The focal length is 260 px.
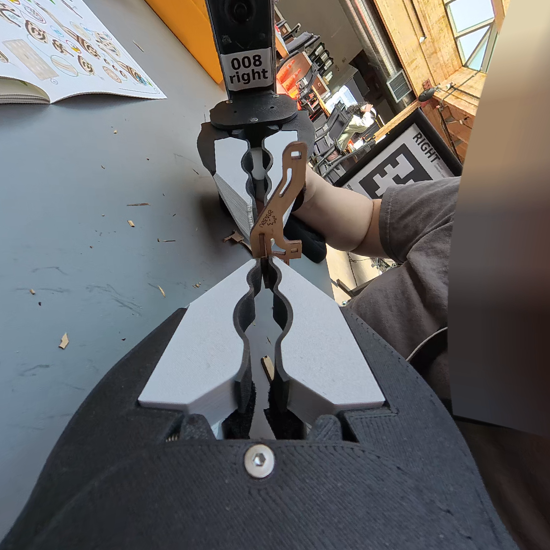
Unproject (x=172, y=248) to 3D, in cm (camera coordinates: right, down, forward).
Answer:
(-7.1, -1.8, 17.7)

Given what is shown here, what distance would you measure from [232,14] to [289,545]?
25.6 centimetres

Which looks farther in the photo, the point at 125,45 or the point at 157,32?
the point at 157,32

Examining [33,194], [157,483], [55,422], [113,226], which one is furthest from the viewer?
[113,226]

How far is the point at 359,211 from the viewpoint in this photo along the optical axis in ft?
1.31

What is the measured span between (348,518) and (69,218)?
0.17 meters

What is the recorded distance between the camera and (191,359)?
74 millimetres

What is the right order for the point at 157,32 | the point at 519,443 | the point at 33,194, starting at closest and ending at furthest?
the point at 33,194
the point at 519,443
the point at 157,32

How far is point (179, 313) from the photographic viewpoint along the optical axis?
0.302 feet

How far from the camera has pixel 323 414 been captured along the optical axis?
0.06 meters

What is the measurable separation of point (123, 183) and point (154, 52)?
25.8 cm

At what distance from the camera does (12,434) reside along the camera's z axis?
0.263 ft

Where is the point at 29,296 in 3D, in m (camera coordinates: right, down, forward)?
(-0.101, 0.009, 0.102)

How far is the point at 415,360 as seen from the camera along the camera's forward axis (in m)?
0.27

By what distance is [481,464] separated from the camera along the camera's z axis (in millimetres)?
199

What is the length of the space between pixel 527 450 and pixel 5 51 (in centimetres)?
42.3

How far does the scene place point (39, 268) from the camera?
0.11 metres

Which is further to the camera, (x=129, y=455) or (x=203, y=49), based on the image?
(x=203, y=49)

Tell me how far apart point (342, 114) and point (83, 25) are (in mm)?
3567

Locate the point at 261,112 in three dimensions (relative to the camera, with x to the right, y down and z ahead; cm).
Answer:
(-1.2, -13.0, 21.1)

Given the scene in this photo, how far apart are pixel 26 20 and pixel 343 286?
2.77 meters

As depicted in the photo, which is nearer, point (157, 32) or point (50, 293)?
point (50, 293)

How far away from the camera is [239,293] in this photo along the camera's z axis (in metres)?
0.10
